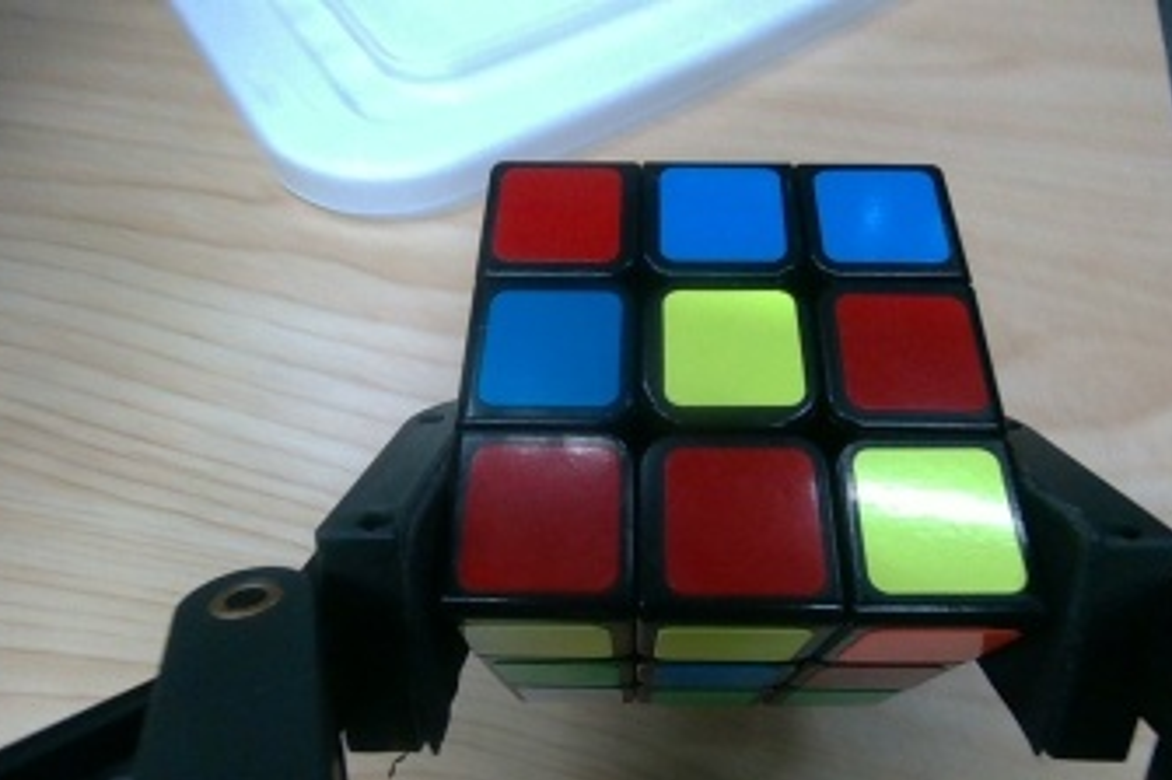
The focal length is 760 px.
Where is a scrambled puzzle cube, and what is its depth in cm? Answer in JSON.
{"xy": [732, 351], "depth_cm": 7.7}
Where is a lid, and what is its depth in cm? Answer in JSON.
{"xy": [470, 71], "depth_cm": 20.5}
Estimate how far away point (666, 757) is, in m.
0.130
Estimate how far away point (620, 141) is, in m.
0.202
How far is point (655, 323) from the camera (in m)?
0.078
